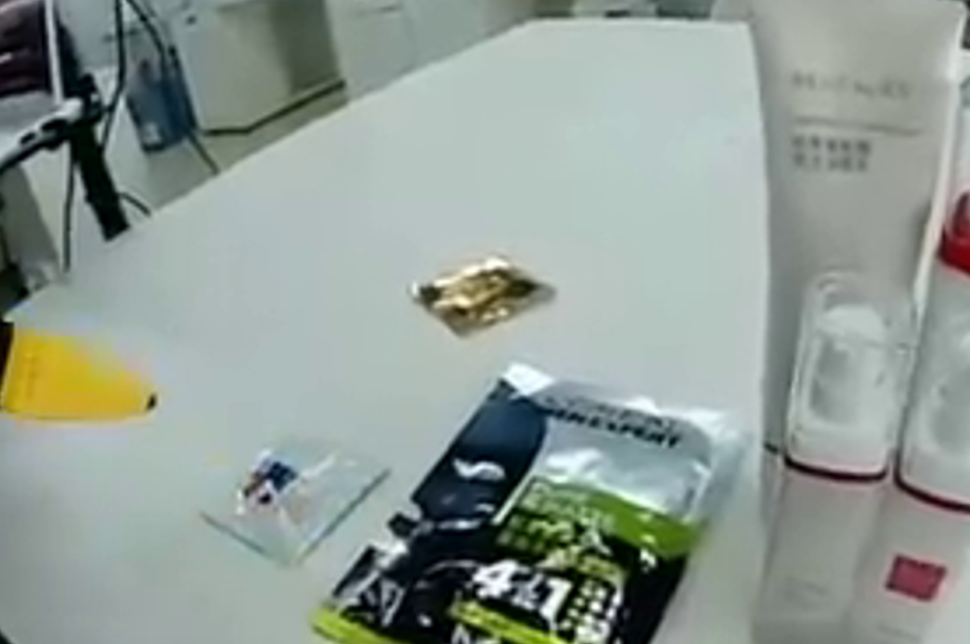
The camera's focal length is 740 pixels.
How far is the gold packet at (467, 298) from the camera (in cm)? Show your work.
Real span ~ 6.4 cm
Edge pixels: (430, 311), (533, 277)
Span in the image = sqrt((533 - 430)**2 + (311 - 277)**2) = 108 px
Depth = focal length * real span / span in the image = 740 * 6.4 / 108 = 43.9 cm
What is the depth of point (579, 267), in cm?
42.8
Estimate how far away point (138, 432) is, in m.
0.363
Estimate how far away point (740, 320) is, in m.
0.363
